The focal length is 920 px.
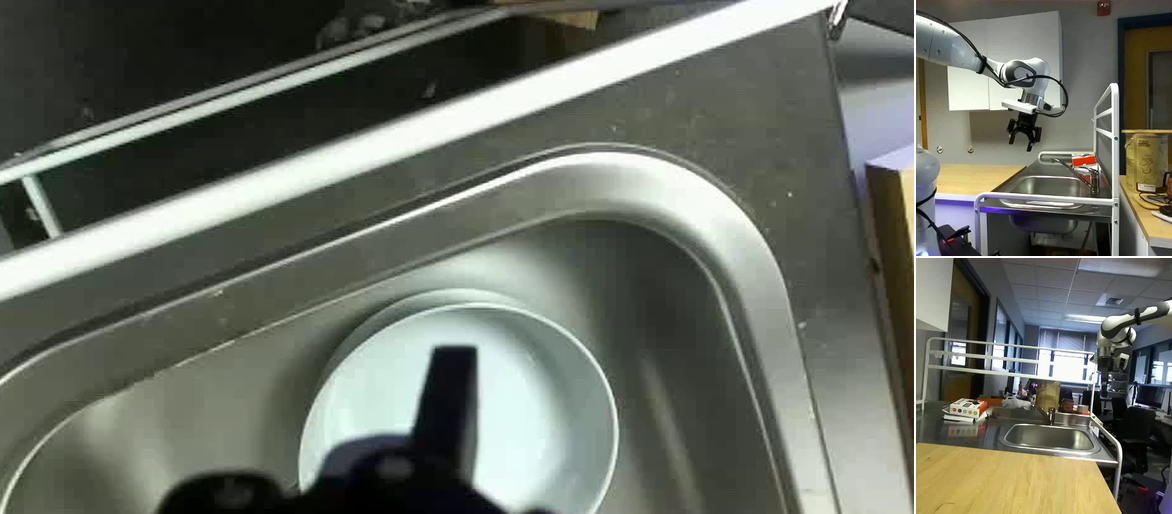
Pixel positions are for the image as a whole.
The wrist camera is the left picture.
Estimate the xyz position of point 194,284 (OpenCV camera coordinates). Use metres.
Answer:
(-0.105, 0.011, 0.378)

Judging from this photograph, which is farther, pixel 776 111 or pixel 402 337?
pixel 402 337

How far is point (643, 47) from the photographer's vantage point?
1.289 ft

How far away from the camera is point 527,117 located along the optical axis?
39.8 cm

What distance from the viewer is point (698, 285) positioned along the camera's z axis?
46.4 centimetres

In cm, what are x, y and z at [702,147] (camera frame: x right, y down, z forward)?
(11.4, -5.1, 42.0)

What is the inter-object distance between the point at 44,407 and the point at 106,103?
0.944 meters

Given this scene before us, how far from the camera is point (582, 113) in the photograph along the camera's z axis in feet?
1.321

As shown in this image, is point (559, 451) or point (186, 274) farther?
point (559, 451)

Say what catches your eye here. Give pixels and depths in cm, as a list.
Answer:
- sink [762, 335]: 44.7 cm

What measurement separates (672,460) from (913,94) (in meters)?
0.272

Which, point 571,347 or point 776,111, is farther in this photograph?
point 571,347

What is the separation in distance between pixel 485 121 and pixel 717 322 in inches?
6.76

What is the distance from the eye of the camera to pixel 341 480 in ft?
0.379

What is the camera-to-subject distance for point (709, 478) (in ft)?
1.909

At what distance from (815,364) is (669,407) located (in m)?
0.136

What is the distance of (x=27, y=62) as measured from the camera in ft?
3.962

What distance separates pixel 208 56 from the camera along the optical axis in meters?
1.248
